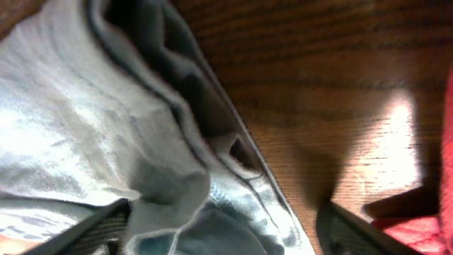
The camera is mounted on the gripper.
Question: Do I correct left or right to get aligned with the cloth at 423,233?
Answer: Right, I think.

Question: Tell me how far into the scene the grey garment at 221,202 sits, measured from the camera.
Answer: The camera is 9.0 centimetres from the grey garment at 221,202.

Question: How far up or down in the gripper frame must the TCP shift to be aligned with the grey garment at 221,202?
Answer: Go 0.7 centimetres up.

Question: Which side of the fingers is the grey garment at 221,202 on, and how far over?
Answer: My estimate is 0.1 centimetres left.

